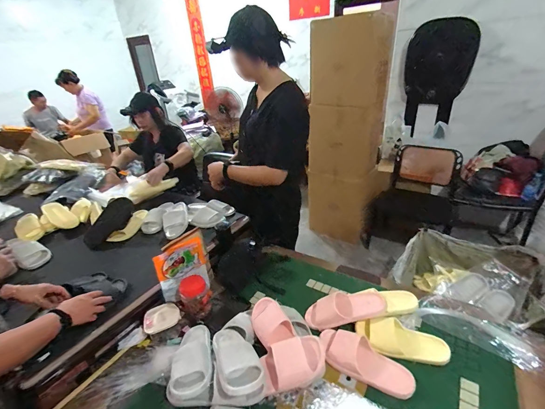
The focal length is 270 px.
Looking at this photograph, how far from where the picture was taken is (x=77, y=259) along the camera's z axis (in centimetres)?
112.4

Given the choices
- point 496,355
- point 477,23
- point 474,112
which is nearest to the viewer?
point 496,355

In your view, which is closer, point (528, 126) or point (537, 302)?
point (537, 302)

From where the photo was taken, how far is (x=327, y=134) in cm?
213.5

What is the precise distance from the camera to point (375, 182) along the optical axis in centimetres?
211.3

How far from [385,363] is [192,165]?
53.04 inches

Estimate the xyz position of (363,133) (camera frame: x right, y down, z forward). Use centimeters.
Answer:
(69.1, -53.7, 208.0)

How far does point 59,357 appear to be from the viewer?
2.408ft

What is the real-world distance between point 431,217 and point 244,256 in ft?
4.92

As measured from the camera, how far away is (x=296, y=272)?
1100 mm

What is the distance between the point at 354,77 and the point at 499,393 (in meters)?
1.76

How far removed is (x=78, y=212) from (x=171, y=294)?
2.287 feet

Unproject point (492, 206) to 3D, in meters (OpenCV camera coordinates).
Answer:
(1.413, 0.012, 1.763)

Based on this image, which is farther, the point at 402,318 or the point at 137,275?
the point at 137,275

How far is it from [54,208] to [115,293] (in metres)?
0.65

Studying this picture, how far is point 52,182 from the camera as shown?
1547 millimetres

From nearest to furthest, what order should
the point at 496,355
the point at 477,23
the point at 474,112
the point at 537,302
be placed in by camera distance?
the point at 496,355
the point at 537,302
the point at 477,23
the point at 474,112

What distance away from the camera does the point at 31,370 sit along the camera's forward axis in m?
0.68

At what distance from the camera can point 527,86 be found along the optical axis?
171.6cm

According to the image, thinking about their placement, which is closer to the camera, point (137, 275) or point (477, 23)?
point (137, 275)

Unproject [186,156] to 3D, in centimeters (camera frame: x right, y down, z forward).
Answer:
(-48.9, -27.3, 156.1)

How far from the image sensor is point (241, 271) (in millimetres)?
1098

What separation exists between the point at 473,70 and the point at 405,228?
116.2 centimetres
